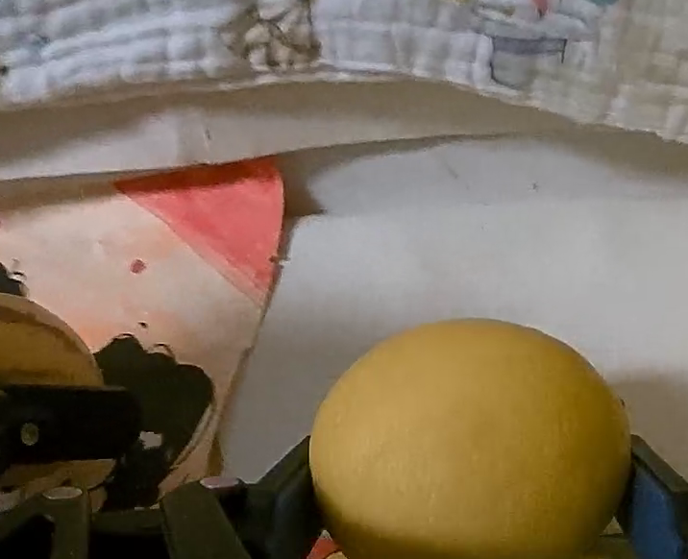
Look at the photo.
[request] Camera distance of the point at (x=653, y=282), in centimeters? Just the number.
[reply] 21.7
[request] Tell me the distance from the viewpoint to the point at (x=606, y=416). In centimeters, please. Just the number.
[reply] 11.2
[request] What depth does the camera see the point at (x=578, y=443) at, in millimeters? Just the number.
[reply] 107
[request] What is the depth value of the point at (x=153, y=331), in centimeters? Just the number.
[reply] 25.1
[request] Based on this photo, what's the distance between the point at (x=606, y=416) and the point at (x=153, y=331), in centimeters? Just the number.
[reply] 17.8
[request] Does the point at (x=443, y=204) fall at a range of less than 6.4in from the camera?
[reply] no
